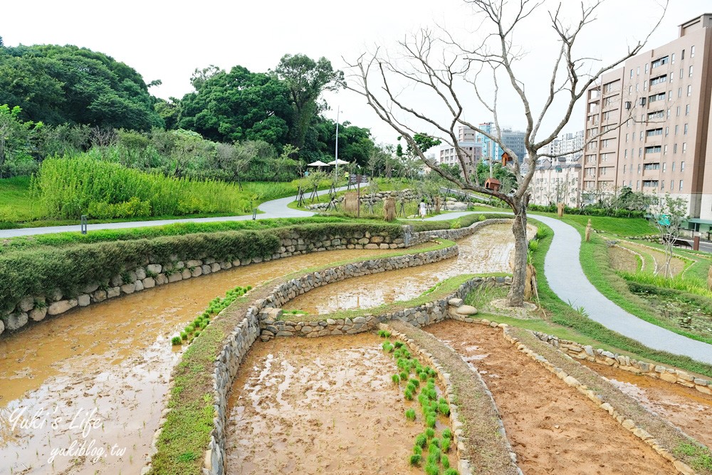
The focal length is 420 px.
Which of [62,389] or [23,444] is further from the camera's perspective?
[62,389]

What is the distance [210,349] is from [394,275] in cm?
872

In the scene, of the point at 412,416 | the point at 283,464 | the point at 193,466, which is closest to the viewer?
the point at 193,466

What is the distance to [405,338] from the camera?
8461 millimetres

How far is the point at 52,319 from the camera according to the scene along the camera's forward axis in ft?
28.8

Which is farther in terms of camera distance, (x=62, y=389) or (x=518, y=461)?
(x=62, y=389)

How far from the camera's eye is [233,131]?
44.4m

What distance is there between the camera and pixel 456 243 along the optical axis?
21.8 meters

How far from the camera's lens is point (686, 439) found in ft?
16.6

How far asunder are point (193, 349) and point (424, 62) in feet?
26.7

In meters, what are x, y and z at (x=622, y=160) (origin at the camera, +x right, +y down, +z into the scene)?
(31.37, -9.05, 49.88)

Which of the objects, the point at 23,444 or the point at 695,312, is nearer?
the point at 23,444

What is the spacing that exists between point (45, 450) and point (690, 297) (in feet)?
47.9

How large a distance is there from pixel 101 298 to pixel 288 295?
4433 mm

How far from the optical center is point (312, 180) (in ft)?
105

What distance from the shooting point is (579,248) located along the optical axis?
62.7 ft

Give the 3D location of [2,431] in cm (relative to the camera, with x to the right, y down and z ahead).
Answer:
(-423, 232, 507)

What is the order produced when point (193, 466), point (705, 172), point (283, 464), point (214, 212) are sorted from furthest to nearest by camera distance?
point (705, 172), point (214, 212), point (283, 464), point (193, 466)

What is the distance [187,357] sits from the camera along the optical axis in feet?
21.5

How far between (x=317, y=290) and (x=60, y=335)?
632 centimetres

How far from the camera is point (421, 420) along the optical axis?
5793 millimetres

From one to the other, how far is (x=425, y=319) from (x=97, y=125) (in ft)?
124

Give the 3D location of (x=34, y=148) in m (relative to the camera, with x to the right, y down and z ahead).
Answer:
(-17.46, -4.83, 23.03)
